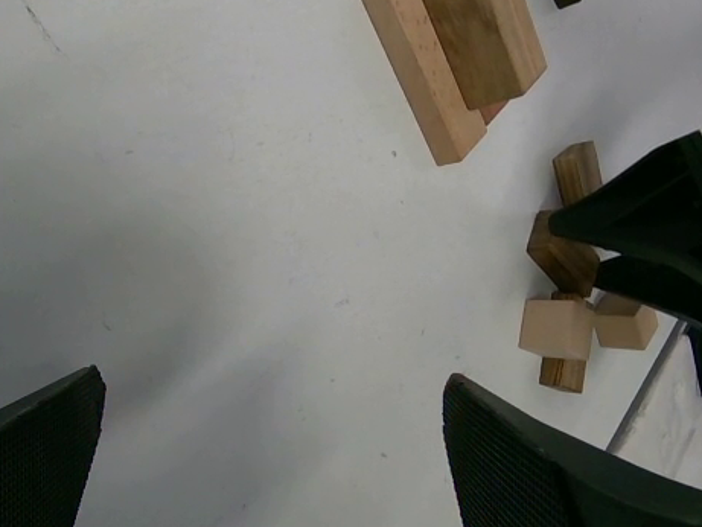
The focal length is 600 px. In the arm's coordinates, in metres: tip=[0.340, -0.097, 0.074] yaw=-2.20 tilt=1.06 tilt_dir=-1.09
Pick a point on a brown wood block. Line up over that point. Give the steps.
Brown wood block: pixel (453, 127)
Going straight down, the gripper lands at: (150, 365)
Error right in the picture ≈ 0.149 m
Error up in the picture ≈ 0.110 m
Picture right, in the arm's axes = (cos(yaw), sin(yaw)) = (cos(-2.20), sin(-2.20)) = (-0.589, -0.808)
Picture up, in the arm's axes = (-sin(yaw), cos(yaw)) = (0.808, -0.589)
Move = error right * picture right + error up * picture up = 0.149 * (-0.589, -0.808) + 0.110 * (0.808, -0.589) = (0.001, -0.185) m
Goal = tip + move = (0.340, -0.097) + (0.001, -0.185) = (0.341, -0.282) m
Length of the move = sqrt(0.001^2 + (-0.185)^2) = 0.185 m
Lined up before the move (within 0.02 m)? 0.185 >= 0.02, so no
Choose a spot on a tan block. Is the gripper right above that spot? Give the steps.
Tan block: pixel (558, 325)
Going straight down, the gripper lands at: (150, 365)
Error right in the picture ≈ 0.241 m
Error up in the picture ≈ 0.014 m
Picture right, in the arm's axes = (cos(yaw), sin(yaw)) = (cos(-2.20), sin(-2.20)) = (-0.589, -0.808)
Picture up, in the arm's axes = (-sin(yaw), cos(yaw)) = (0.808, -0.589)
Move = error right * picture right + error up * picture up = 0.241 * (-0.589, -0.808) + 0.014 * (0.808, -0.589) = (-0.131, -0.203) m
Goal = tip + move = (0.340, -0.097) + (-0.131, -0.203) = (0.209, -0.300) m
Length of the move = sqrt((-0.131)^2 + (-0.203)^2) = 0.242 m
Lined up (within 0.02 m)? 0.242 >= 0.02, so no
